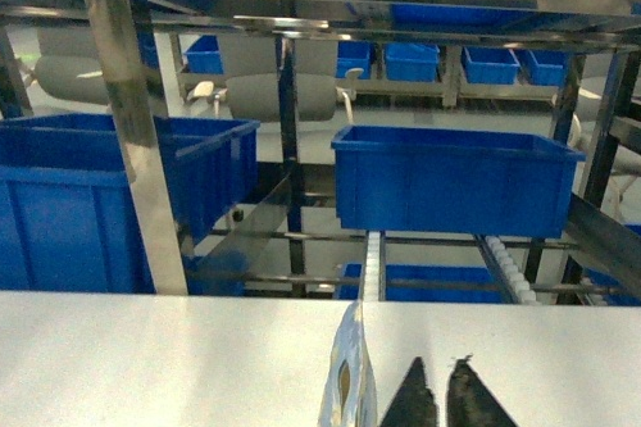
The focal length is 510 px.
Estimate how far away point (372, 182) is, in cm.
93.6
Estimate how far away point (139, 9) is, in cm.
43.6
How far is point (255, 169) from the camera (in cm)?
118.9
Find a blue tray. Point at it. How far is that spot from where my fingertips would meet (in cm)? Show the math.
Where the fingertips would meet: pixel (438, 368), depth ≈ 10.1 cm
Blue tray: pixel (404, 178), depth ≈ 93.0 cm
Ahead = object depth - fingertip depth = 93.0 - 10.1 = 82.9 cm
Right of the fingertips ≈ 1.1 cm
Down from the fingertips ≈ -15.7 cm
Total distance = √(ahead² + right² + down²) = √(82.9² + 1.1² + (-15.7)²) = 84.4 cm
